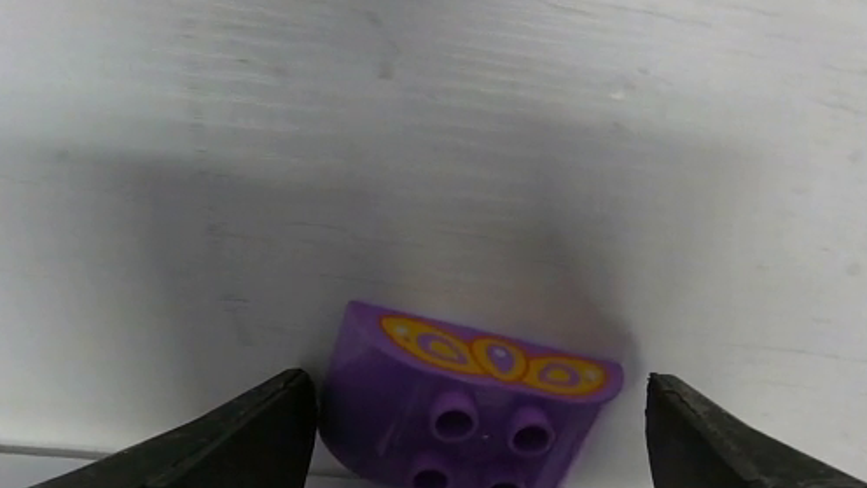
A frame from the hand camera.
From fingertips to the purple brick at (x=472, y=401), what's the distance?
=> 0.8 in
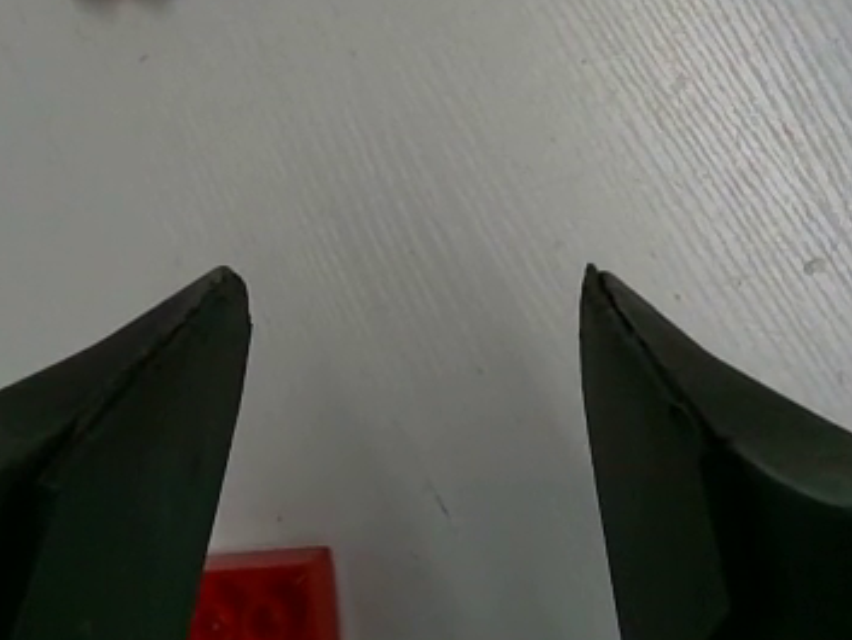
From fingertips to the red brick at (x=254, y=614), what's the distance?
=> 6.4 in
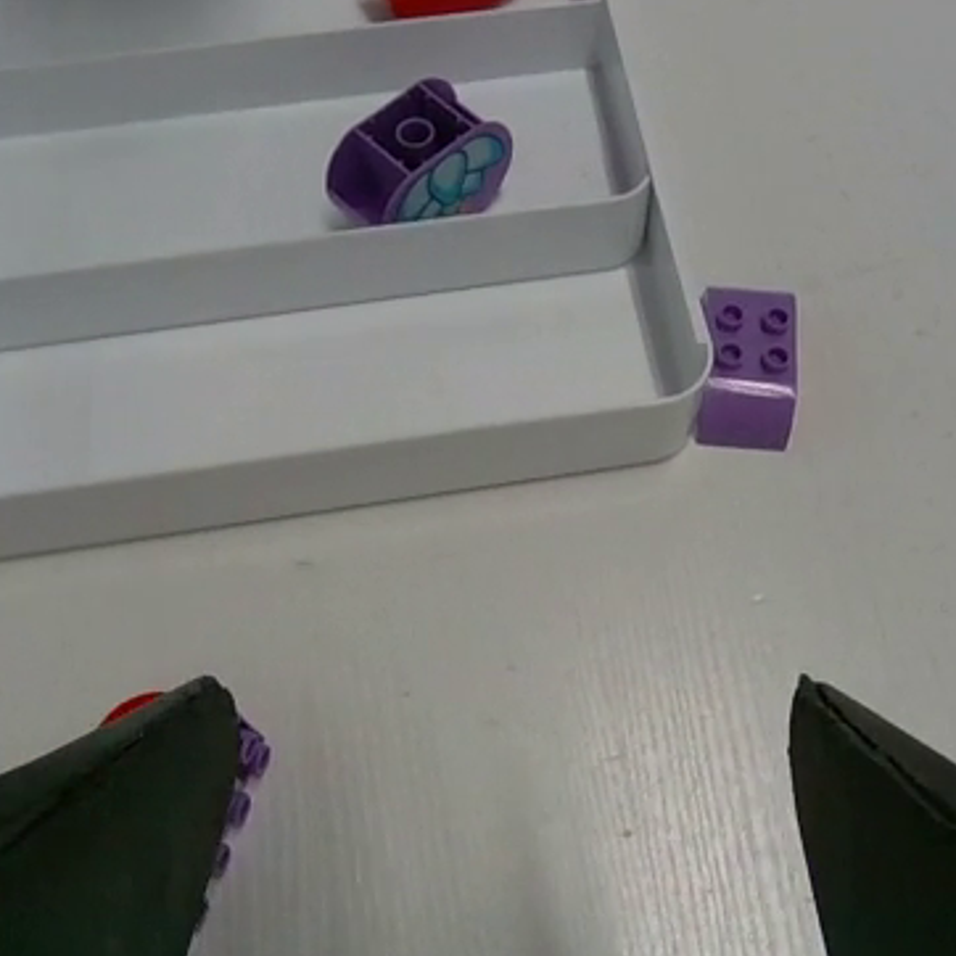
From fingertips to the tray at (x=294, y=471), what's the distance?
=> 7.9 in
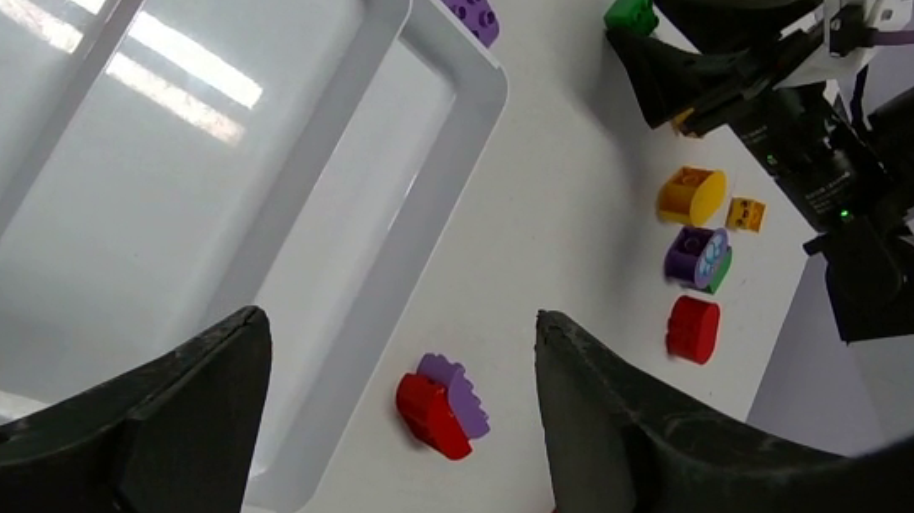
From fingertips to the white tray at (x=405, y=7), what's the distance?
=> 8.8 in
